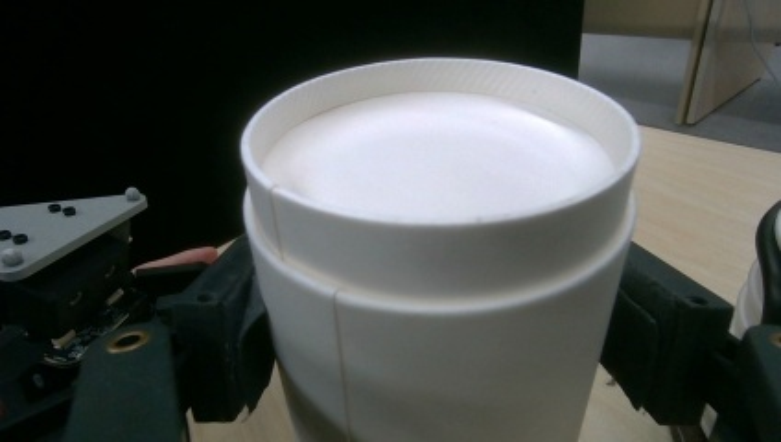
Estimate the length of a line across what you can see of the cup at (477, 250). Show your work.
True size ≈ 5.5 cm
Opposite edges: (253, 250), (627, 250)
Size in the image = 627 - 253 = 374 px
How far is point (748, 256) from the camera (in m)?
0.287
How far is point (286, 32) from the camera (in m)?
0.645
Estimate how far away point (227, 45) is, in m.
0.599
